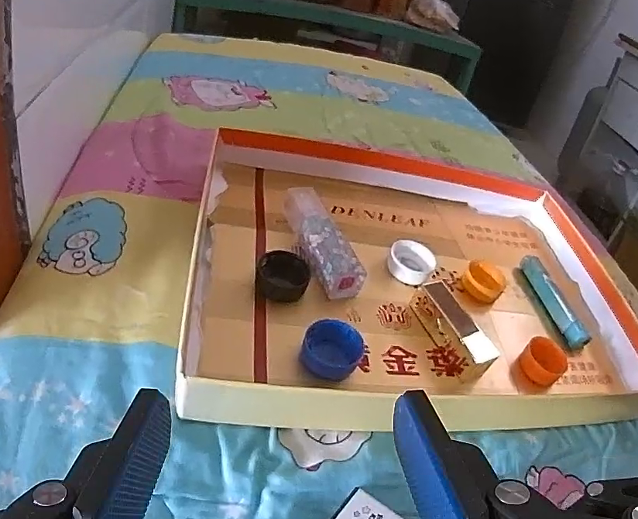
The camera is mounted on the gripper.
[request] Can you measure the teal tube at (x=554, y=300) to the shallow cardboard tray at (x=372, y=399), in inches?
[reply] About 7.6 inches.
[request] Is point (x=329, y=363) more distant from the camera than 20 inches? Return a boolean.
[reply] False
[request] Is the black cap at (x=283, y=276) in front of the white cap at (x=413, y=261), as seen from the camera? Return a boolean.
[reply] True
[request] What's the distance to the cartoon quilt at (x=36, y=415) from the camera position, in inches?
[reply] About 6.8 inches.
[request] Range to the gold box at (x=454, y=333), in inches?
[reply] About 9.9 inches.
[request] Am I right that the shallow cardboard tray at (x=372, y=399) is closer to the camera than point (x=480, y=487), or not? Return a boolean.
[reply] False
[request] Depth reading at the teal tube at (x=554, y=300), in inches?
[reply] About 12.3 inches.
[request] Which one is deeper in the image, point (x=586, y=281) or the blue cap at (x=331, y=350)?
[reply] Point (x=586, y=281).
